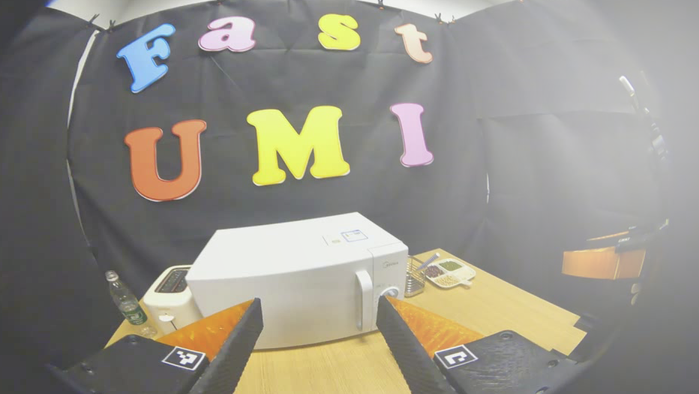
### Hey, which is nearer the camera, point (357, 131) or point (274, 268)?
point (274, 268)

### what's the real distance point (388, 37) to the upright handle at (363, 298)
1116 mm

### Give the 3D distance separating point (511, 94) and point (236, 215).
1255 mm

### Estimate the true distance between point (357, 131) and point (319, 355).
797 mm

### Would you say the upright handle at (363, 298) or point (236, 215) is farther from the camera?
point (236, 215)

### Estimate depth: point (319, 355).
380 mm

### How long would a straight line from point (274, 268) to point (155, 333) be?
435 mm

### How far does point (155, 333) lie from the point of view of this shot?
345 mm

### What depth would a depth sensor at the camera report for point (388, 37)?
843 mm

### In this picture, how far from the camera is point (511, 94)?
800 mm

